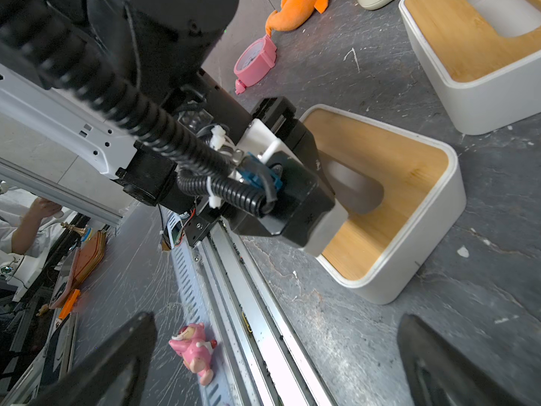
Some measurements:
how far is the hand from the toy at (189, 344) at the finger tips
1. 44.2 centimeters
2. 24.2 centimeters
2. 24.2 centimeters
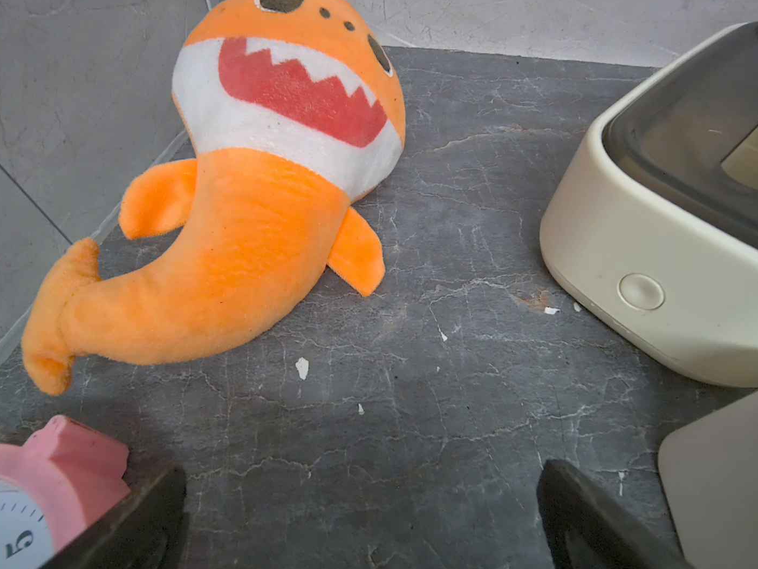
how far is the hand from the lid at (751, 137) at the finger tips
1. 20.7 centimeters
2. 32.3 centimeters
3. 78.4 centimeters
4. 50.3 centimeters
1. 20.7 centimeters
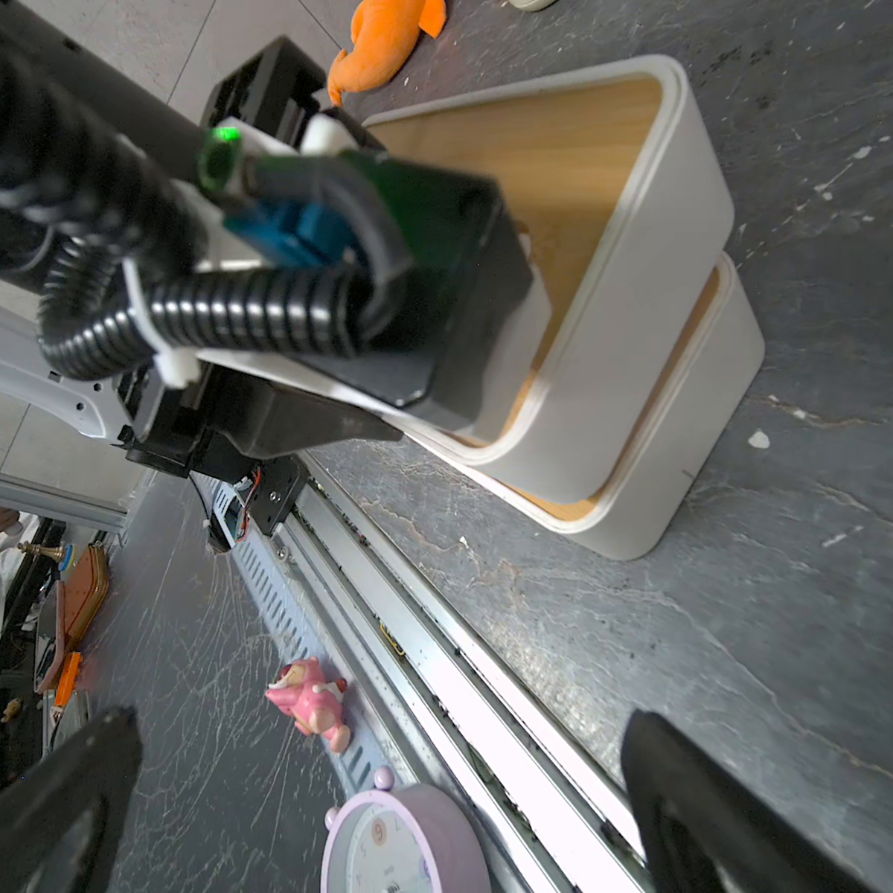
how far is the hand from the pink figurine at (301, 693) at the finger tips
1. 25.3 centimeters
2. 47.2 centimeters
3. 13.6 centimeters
1. 25.3 centimeters
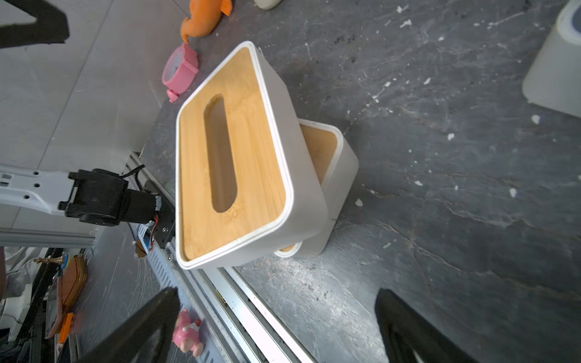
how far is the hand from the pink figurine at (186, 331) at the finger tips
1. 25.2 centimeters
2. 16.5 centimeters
1. 25.2 centimeters
